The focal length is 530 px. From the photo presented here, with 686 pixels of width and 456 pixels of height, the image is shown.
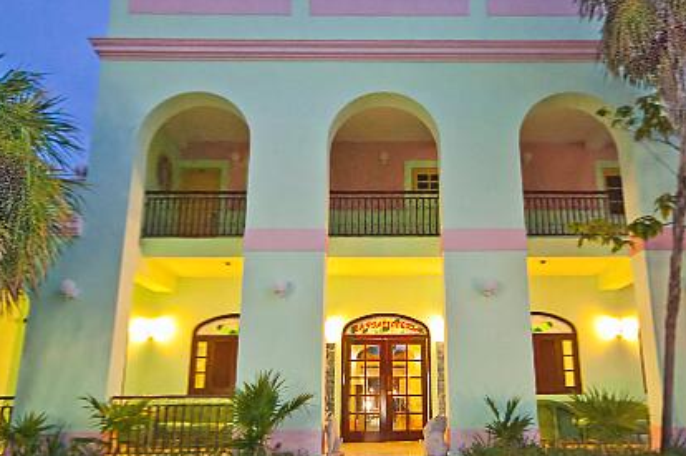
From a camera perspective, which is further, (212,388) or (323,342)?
(212,388)

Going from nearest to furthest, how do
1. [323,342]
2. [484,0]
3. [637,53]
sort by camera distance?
[637,53]
[323,342]
[484,0]

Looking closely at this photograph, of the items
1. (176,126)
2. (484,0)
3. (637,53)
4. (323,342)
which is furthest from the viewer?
(176,126)

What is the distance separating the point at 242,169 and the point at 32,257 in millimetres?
5760

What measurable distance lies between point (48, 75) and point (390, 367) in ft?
24.8

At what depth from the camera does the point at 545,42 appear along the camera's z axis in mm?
9184

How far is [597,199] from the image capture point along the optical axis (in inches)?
425

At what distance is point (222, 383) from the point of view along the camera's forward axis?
440 inches

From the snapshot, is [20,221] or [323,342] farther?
[323,342]

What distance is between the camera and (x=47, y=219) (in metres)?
7.24

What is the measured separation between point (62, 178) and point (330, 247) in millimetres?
4104

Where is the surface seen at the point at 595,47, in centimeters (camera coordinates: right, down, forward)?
(442, -314, 914)

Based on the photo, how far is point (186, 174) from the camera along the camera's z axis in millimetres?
12482

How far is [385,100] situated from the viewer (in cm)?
973

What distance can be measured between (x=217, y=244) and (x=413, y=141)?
16.5 ft

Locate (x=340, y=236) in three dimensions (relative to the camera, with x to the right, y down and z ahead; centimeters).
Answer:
(-2, 16, 942)

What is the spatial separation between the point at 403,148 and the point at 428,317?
3.90m

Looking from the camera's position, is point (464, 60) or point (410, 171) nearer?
point (464, 60)

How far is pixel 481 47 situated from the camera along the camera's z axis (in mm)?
9407

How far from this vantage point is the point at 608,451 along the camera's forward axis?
236 inches

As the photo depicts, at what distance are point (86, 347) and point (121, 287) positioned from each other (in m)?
1.02

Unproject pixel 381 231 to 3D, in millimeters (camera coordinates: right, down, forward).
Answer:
(844, 85, 11130)

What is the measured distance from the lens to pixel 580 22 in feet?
30.6
